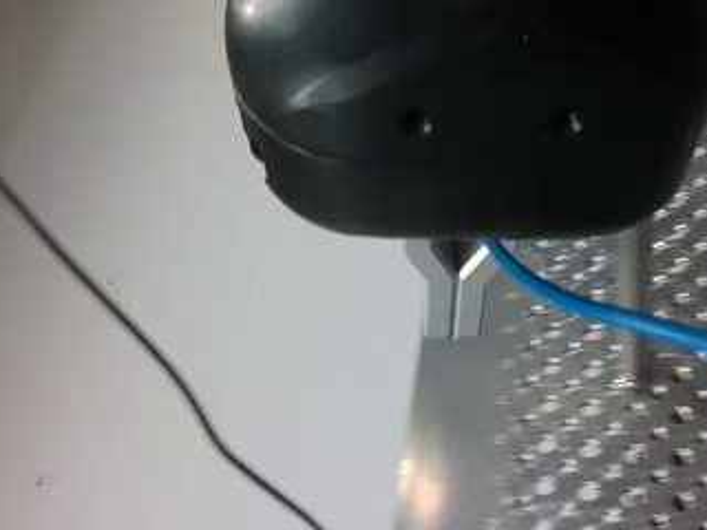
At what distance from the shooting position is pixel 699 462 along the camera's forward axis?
0.963ft

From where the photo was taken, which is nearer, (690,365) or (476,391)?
(690,365)

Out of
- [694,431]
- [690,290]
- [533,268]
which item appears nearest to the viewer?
[694,431]

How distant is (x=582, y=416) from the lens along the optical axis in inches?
12.63

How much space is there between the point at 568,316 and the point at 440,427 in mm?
89

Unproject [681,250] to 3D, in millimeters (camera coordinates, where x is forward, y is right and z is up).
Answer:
(341, 172, 8)

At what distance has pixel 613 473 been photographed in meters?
0.304

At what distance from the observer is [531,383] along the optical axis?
338 millimetres

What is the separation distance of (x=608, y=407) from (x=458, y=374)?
78 millimetres

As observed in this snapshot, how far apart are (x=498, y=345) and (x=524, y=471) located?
67 mm

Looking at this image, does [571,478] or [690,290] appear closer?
[571,478]

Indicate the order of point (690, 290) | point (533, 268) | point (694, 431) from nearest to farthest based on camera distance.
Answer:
point (694, 431) → point (690, 290) → point (533, 268)

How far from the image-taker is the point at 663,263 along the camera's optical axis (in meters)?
0.341

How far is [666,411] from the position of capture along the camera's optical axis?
30.8cm

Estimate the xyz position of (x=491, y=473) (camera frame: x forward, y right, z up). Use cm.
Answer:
(32.4, 6.8, -10.3)

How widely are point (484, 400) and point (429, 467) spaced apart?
0.044 m

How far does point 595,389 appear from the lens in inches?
12.75

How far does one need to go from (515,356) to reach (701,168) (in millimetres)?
147

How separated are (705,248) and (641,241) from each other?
15.9 centimetres

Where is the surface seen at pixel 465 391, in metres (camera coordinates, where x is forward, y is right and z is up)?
(0.348, 0.059, -0.067)

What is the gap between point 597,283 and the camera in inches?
13.73

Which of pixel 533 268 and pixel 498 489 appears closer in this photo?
pixel 498 489

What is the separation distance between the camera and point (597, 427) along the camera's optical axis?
1.035 feet
